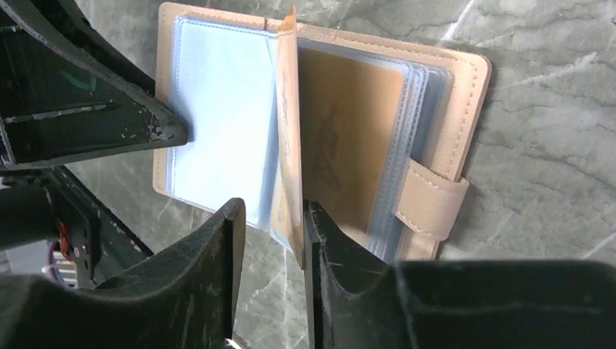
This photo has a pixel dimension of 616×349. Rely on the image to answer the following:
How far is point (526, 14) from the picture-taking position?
12.1cm

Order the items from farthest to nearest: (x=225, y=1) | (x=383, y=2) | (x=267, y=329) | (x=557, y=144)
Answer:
(x=267, y=329), (x=225, y=1), (x=383, y=2), (x=557, y=144)

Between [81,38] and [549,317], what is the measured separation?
23.1 cm

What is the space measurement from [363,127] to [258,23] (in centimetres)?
7.8

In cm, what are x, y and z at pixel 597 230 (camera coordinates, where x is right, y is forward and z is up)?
(8.4, 12.0, -1.6)

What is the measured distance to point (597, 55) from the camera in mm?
112

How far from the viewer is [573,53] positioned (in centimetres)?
11.5

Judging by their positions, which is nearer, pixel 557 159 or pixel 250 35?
pixel 557 159

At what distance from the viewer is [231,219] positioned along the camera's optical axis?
0.119 metres

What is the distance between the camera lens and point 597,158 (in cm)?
11.7

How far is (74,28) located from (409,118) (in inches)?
6.90

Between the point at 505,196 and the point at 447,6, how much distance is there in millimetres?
66

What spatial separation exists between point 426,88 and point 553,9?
41mm

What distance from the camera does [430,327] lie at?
0.105 feet

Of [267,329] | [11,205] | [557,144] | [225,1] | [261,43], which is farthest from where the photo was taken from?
[11,205]

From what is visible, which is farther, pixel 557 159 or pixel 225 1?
pixel 225 1

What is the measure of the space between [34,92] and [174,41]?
0.231 feet

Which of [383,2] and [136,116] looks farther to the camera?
[136,116]

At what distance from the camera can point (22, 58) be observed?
0.578ft

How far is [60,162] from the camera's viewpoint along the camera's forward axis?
19.2cm

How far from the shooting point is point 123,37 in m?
0.281

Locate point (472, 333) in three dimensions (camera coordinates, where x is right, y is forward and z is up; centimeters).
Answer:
(1.3, 3.2, -1.2)

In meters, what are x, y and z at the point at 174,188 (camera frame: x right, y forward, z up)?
(-0.078, 0.232, -0.008)
